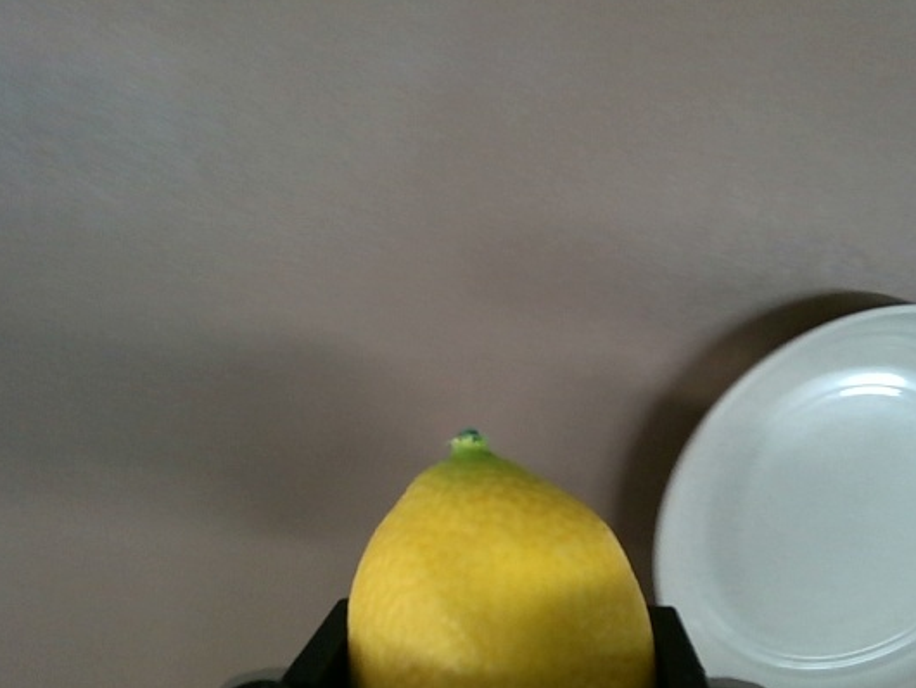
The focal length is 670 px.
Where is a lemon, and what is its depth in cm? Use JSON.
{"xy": [500, 631], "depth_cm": 11.2}
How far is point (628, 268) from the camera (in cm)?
26.0
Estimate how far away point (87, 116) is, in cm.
22.2
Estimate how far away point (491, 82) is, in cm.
23.5
